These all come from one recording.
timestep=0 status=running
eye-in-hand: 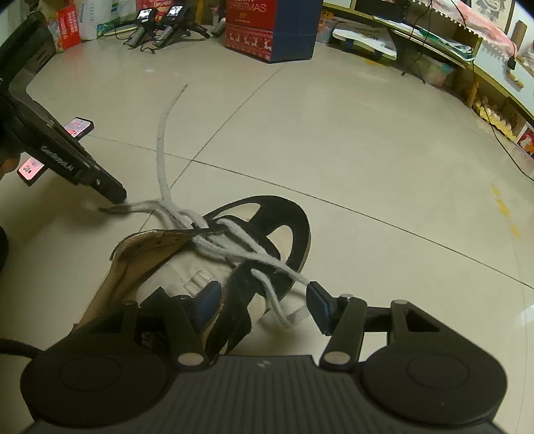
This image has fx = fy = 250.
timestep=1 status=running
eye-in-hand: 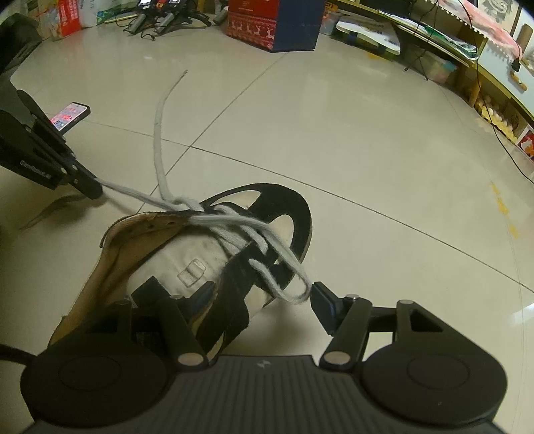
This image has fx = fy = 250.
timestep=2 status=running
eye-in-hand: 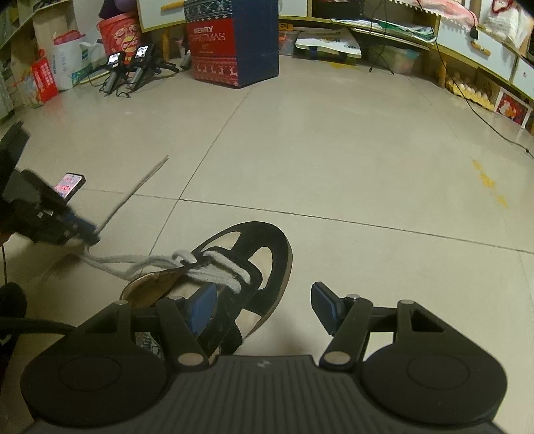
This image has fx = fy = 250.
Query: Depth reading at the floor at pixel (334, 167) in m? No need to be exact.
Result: 0.38 meters
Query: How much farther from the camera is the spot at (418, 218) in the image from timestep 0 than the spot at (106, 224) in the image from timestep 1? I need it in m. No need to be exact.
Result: 0.07 meters
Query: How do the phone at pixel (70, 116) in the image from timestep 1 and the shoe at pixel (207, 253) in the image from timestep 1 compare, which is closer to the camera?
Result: The shoe
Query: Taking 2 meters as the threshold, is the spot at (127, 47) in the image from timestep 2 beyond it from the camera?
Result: No
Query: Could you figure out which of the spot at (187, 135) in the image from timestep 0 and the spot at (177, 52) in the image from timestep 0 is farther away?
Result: The spot at (177, 52) in the image from timestep 0
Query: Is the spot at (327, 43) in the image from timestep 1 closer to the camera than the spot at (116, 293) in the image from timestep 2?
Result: No
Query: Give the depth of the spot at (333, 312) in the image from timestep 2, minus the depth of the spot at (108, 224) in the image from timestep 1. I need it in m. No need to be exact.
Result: -0.12 meters
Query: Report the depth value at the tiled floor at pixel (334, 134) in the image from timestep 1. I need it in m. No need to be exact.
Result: 0.35 meters
